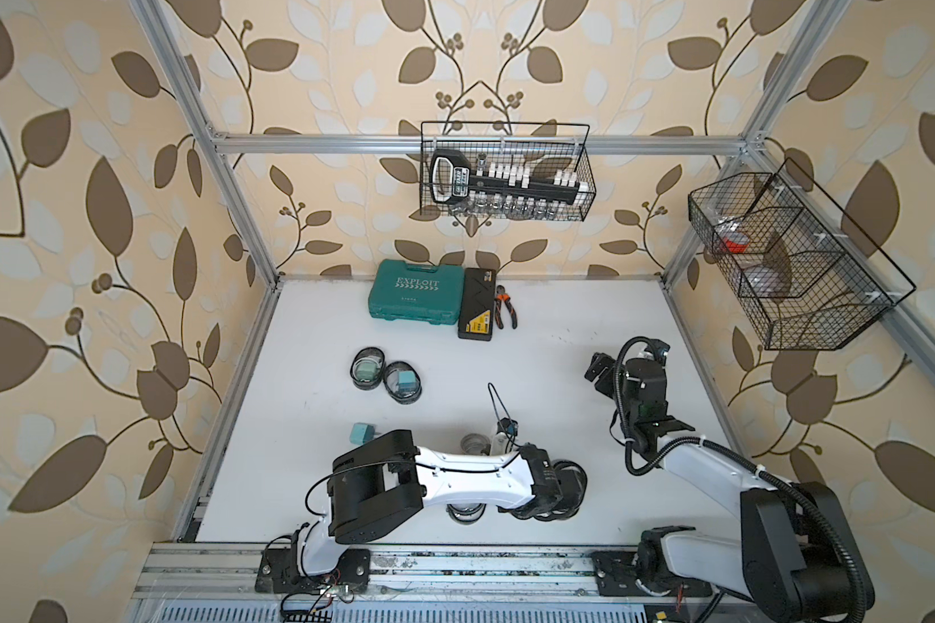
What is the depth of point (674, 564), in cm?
62.6
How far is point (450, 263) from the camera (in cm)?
121.4
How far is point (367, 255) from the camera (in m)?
1.203
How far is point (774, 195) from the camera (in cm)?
82.6
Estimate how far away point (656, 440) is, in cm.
63.5
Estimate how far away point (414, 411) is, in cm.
96.9
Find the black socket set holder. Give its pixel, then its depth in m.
(453, 177), 0.856 m
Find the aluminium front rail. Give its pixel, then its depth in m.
(393, 568), 0.766 m
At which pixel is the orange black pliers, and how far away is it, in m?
(502, 299), 1.169 m
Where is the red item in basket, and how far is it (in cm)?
(736, 243), 82.2 cm
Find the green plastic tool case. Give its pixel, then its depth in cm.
(400, 291), 114.2 cm
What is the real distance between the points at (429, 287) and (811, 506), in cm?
87.3
